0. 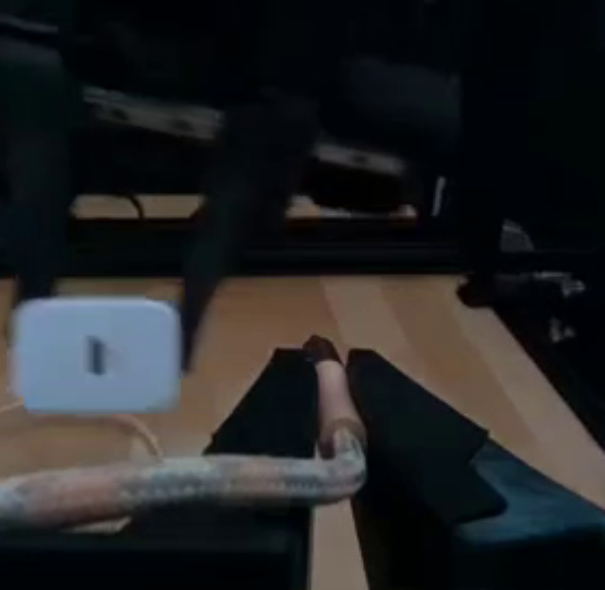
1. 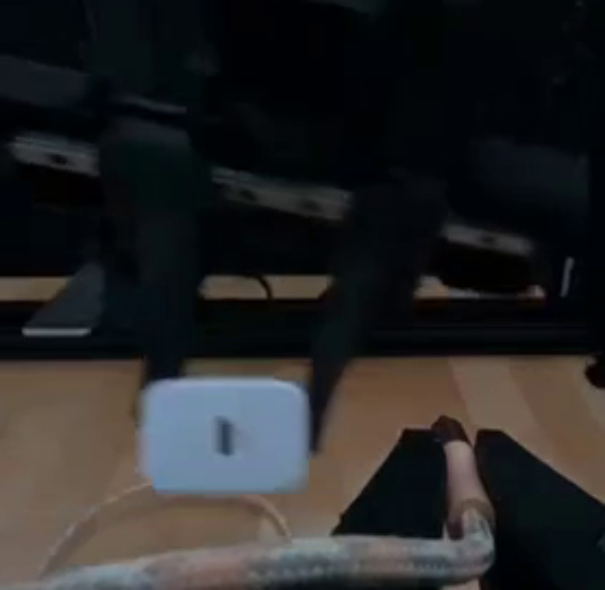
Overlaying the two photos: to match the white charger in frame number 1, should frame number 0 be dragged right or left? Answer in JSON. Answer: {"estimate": "right"}
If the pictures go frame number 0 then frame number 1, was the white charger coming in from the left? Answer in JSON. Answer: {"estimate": "yes"}
